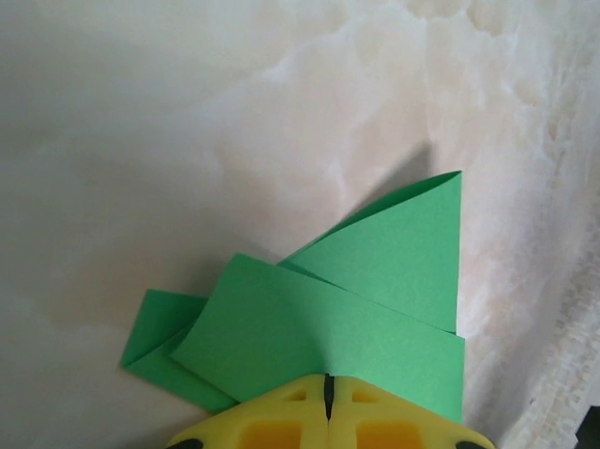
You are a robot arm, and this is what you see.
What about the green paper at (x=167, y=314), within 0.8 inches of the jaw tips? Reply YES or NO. NO
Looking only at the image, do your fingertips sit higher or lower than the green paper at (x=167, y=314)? lower
